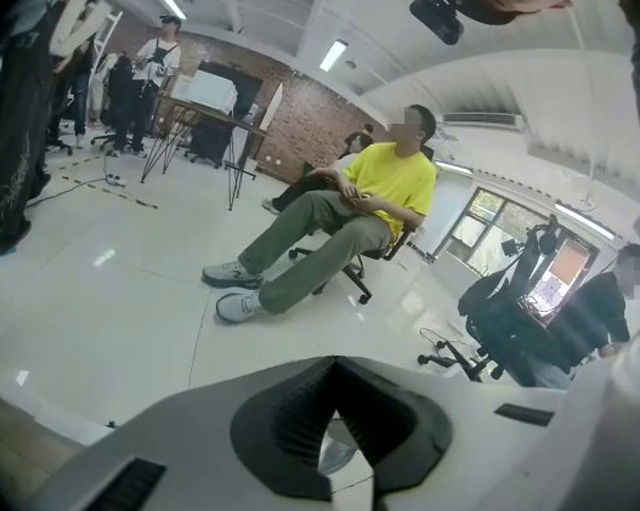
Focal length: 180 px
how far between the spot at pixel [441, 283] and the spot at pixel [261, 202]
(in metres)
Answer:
3.62
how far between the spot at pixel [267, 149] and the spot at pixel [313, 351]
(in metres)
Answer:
4.40
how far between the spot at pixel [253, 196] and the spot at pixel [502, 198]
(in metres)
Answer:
5.71
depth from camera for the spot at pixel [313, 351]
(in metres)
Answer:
0.74
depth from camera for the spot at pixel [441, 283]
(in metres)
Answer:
3.30
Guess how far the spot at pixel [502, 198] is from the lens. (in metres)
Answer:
3.38
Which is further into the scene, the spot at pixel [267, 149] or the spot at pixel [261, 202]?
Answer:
spot at pixel [267, 149]
